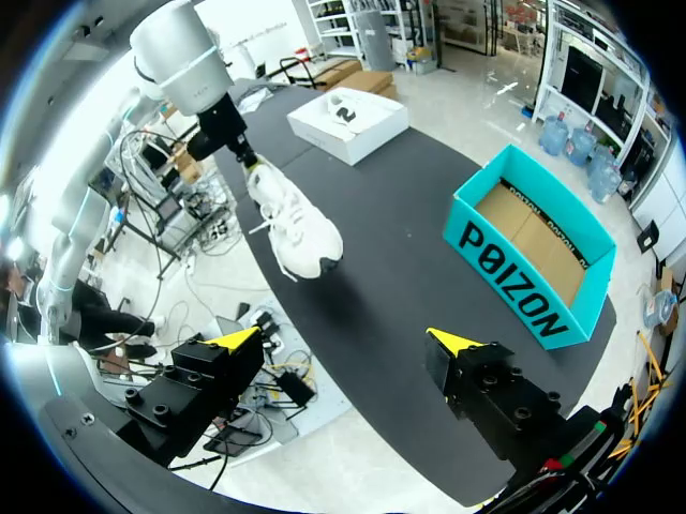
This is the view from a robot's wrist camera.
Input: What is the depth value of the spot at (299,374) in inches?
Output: Maybe 41.5 in.
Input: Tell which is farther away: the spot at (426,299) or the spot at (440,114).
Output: That would be the spot at (440,114).
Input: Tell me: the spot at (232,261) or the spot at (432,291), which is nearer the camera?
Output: It looks like the spot at (432,291) is nearer.
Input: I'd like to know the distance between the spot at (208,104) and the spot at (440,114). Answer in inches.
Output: Around 96.4 in.
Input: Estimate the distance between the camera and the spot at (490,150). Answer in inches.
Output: It's 62.9 in away.
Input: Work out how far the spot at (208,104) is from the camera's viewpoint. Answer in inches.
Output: Around 8.9 in.
